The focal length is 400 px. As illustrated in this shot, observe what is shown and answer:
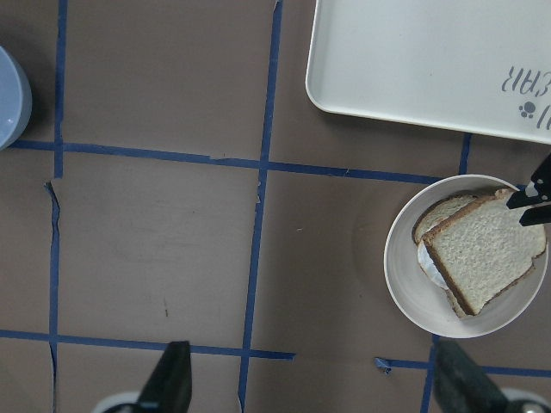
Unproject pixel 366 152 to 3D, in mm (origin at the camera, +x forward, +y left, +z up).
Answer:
(479, -105, 64)

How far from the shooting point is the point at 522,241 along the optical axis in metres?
0.47

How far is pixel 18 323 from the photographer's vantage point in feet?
1.62

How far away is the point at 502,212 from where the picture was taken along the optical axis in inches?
18.39

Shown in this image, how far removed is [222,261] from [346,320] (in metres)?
0.17

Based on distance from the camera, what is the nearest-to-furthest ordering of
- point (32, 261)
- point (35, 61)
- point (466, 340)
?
point (35, 61) < point (32, 261) < point (466, 340)

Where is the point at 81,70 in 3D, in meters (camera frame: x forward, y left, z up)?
(0.457, 0.228, 0.155)

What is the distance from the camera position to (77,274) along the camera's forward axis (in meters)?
0.49

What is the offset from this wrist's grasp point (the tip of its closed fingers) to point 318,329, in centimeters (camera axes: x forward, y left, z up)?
(34.6, -3.9, -10.0)

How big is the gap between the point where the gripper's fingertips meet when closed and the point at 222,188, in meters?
0.34

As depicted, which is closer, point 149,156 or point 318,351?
point 149,156

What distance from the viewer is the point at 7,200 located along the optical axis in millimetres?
474

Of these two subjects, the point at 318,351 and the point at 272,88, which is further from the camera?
the point at 318,351

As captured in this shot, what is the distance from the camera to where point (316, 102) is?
18.19 inches

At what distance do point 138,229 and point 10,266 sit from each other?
0.535ft

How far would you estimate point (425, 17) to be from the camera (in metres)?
0.46

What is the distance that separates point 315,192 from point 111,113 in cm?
25.7

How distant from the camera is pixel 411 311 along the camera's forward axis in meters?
0.49

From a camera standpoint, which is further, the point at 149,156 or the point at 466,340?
the point at 466,340

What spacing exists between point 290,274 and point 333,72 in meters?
0.25

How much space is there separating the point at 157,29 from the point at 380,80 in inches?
10.37

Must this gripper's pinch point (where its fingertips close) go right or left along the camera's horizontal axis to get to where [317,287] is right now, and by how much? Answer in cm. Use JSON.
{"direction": "right", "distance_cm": 3.6}

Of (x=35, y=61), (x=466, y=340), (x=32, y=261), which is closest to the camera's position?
(x=35, y=61)

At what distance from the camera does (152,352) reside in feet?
1.65

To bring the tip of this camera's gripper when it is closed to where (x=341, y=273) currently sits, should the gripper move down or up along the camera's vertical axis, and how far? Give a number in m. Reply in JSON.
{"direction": "down", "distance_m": 0.026}

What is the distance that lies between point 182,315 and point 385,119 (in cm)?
34.4

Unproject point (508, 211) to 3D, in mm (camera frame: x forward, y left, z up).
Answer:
(467, -269, -6)
